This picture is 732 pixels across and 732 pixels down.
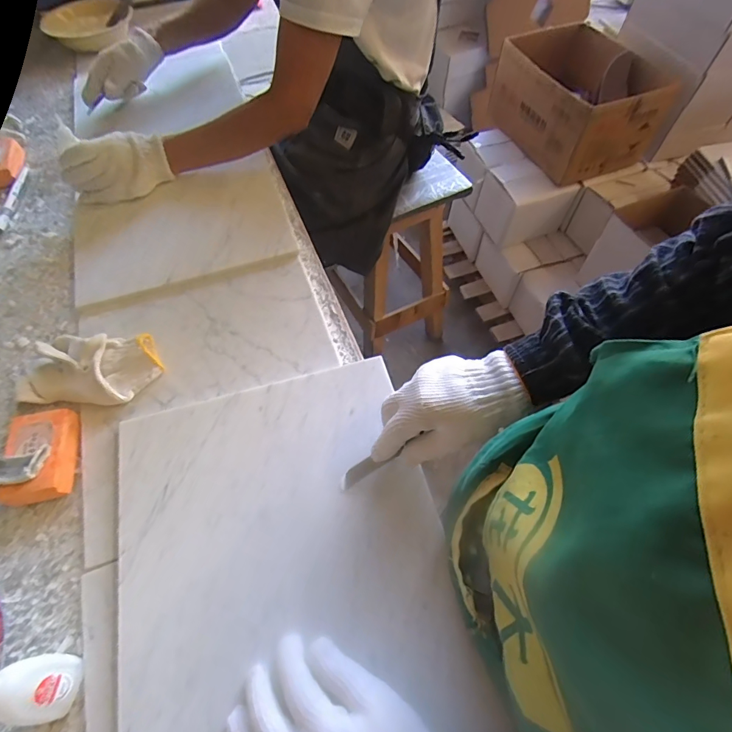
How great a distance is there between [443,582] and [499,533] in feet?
0.473

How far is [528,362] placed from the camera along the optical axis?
0.356 meters

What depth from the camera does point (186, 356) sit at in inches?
20.06

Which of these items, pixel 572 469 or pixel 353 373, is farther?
pixel 353 373

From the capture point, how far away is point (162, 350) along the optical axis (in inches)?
20.11

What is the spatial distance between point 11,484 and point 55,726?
0.704 feet

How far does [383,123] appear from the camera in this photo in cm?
74.4

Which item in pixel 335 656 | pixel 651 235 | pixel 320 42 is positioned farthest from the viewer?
pixel 651 235

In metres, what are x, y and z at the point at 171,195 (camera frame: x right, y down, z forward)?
(-0.296, -0.259, 0.630)

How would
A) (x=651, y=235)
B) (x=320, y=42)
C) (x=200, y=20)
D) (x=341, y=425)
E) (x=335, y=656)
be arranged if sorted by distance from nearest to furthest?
(x=335, y=656) < (x=341, y=425) < (x=320, y=42) < (x=200, y=20) < (x=651, y=235)

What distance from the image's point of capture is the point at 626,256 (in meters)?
1.039

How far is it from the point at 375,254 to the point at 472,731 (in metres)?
0.792

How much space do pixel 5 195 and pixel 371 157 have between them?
60.3 cm

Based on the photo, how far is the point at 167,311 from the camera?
1.784ft

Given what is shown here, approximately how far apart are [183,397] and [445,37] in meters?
1.768

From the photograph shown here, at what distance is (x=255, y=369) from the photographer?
0.502m

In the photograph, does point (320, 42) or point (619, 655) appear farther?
point (320, 42)

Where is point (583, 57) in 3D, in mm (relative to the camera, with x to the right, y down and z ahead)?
(620, -877, 1177)

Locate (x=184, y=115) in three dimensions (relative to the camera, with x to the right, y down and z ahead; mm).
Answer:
(-350, -482, 799)

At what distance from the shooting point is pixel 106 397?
0.467 meters

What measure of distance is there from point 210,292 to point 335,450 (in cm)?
28.5

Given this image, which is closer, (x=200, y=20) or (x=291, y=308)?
(x=291, y=308)

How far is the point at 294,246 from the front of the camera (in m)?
0.596
